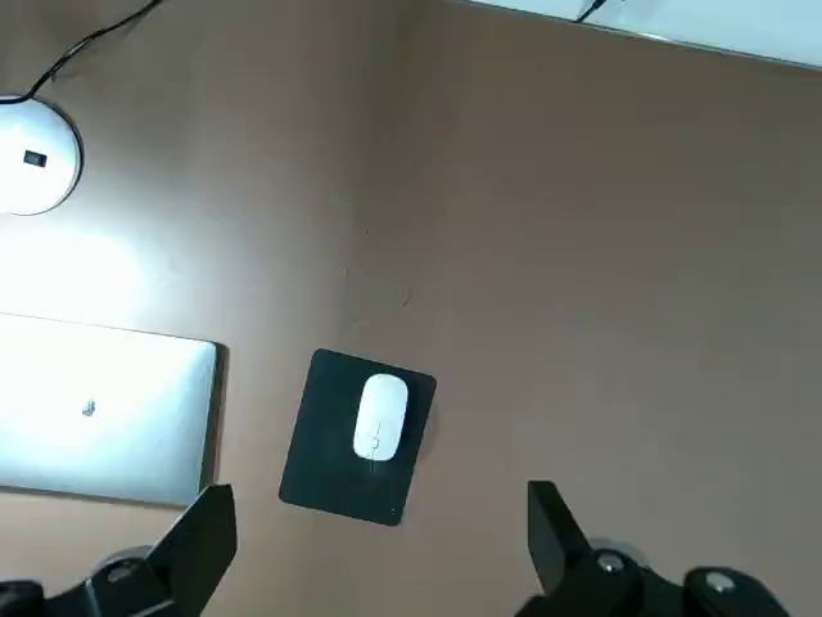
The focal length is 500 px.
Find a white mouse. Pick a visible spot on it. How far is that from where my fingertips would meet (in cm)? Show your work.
Where the fingertips would meet: at (385, 485), depth ~ 15.6 cm
White mouse: at (380, 417), depth ~ 63.1 cm
Forward = object depth - fingertip depth = 63.1 - 15.6 = 47.5 cm
Right of the fingertips ~ -3.2 cm
Down from the fingertips ~ 8.0 cm
Total distance = sqrt(forward**2 + right**2 + down**2) = sqrt(47.5**2 + (-3.2)**2 + 8.0**2) = 48.3 cm
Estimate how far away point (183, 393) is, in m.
0.626
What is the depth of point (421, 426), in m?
0.652
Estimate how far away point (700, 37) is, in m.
0.636
